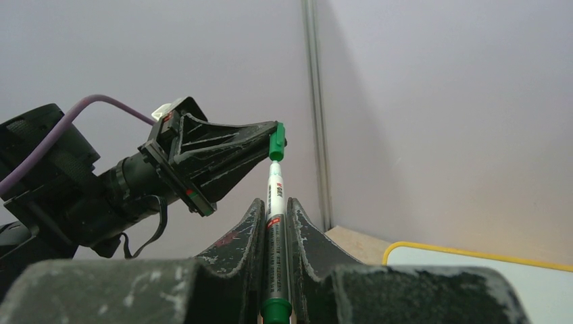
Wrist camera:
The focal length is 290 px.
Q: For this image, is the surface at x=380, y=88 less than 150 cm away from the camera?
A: yes
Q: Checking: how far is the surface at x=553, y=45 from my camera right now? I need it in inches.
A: 20.3 in.
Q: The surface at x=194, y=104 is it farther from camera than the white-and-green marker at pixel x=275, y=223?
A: yes
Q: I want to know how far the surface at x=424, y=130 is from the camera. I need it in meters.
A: Around 0.718 m.
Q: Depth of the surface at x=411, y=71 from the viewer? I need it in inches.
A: Looks like 27.8 in.
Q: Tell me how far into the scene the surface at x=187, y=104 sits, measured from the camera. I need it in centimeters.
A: That's 34.1 cm.
